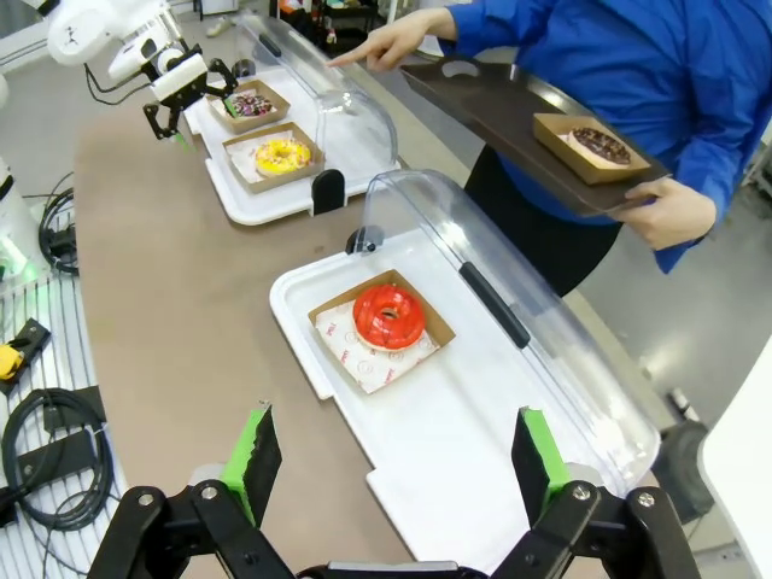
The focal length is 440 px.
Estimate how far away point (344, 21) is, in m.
2.832
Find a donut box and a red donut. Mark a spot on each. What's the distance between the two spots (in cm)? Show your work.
Donut box: at (374, 368), depth ≈ 53.0 cm
Red donut: at (390, 320), depth ≈ 53.9 cm
Difference across the image ≈ 6.2 cm
Depth difference = 53.9 − 53.0 = 0.9 cm
Distance = √(difference across the image² + depth difference²) = √(6.2² + 0.9²) = 6.3 cm
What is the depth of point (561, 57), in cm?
57.1
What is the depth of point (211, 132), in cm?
74.6
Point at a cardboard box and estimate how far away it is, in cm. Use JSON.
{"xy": [550, 127], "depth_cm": 47.6}
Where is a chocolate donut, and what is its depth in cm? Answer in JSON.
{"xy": [598, 141], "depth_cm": 47.0}
